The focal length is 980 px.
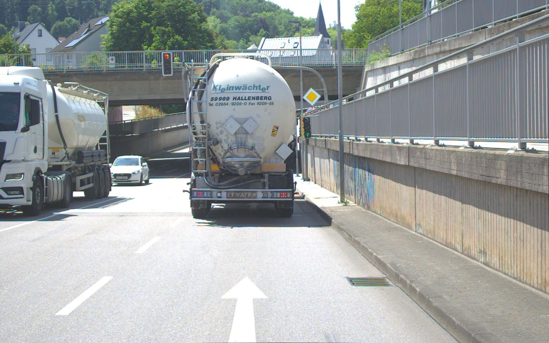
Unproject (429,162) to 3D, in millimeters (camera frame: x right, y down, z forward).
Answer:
(2492, -91, 15544)

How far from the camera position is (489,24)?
2761 cm

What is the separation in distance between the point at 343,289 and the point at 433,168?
14.4 feet

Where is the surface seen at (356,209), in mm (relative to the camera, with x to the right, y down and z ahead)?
(2106, 1033, 24738)

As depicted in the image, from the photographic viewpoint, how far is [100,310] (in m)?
9.74

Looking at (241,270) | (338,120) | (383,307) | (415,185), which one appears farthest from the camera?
(338,120)

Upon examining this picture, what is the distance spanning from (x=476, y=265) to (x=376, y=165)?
11952mm

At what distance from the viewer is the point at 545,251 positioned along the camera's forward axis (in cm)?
955

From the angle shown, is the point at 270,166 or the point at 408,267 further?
the point at 270,166

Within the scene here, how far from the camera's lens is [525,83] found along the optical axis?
1041 centimetres

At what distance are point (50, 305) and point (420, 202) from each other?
8741 mm

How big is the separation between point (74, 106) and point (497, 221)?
2058 cm

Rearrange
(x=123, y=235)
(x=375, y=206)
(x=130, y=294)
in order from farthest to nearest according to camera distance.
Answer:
1. (x=375, y=206)
2. (x=123, y=235)
3. (x=130, y=294)

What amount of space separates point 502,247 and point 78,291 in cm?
487

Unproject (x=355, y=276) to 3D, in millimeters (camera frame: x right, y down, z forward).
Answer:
(1051, 1370, 12449)

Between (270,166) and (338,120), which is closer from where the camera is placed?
(270,166)

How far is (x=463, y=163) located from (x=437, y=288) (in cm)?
295

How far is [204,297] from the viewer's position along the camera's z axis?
10.6 m

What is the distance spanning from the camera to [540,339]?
7.37 m

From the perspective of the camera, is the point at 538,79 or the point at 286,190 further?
the point at 286,190

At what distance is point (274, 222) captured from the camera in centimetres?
2253

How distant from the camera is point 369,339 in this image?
8193 millimetres

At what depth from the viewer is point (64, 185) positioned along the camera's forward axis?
27.3m
